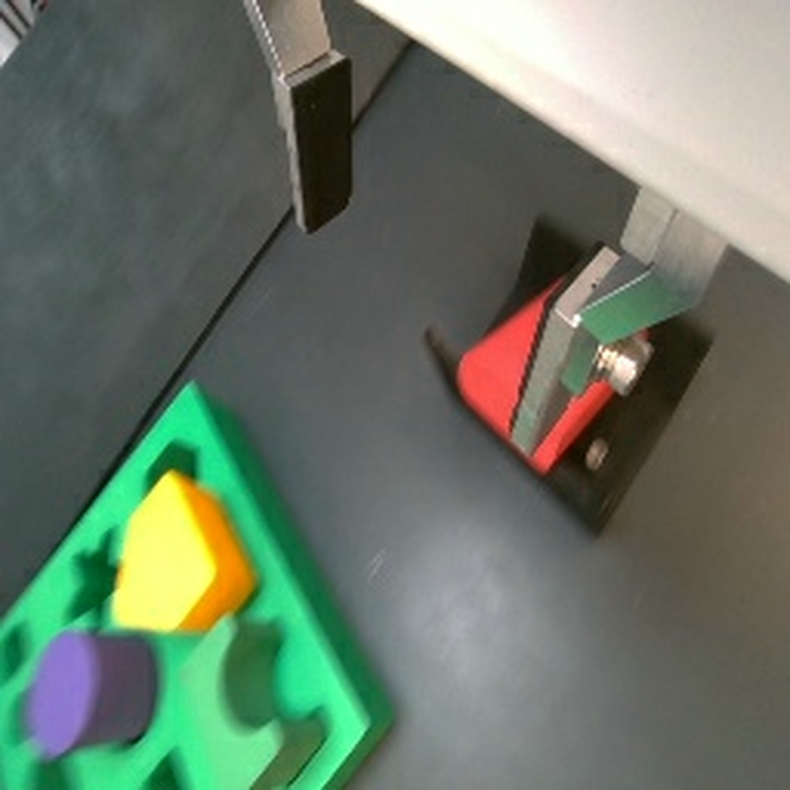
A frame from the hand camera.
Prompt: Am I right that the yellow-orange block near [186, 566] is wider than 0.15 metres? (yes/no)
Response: No

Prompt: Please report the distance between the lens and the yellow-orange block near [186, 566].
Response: Estimated at 263 millimetres.

